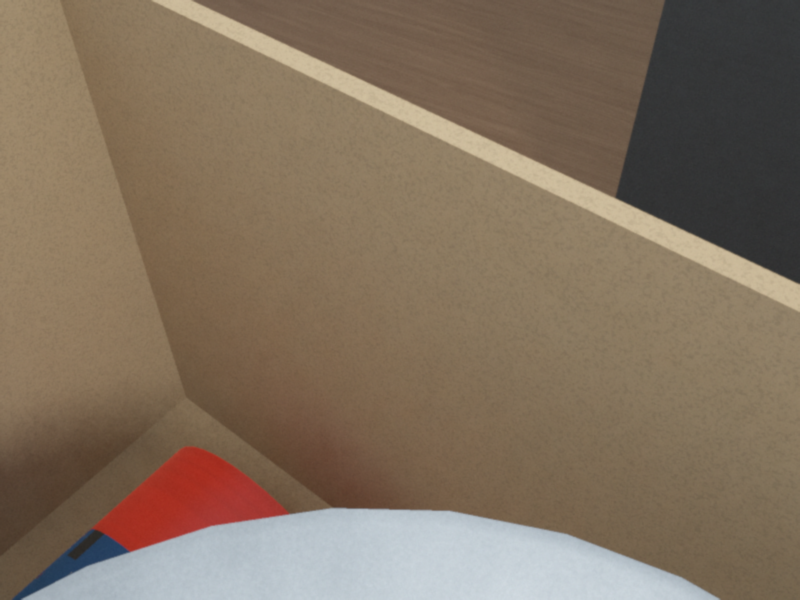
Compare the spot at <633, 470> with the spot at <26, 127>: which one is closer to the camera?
spot at <633, 470>
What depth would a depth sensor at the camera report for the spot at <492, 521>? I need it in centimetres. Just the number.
15.6
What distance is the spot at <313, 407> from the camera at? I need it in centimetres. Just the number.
31.2
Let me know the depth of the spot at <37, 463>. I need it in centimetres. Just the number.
34.0
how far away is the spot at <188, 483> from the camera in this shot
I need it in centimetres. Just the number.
27.5
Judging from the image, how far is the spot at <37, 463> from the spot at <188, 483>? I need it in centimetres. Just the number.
10.0
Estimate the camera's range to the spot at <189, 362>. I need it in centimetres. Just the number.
36.9
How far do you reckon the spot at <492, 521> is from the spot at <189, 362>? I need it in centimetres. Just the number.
23.9
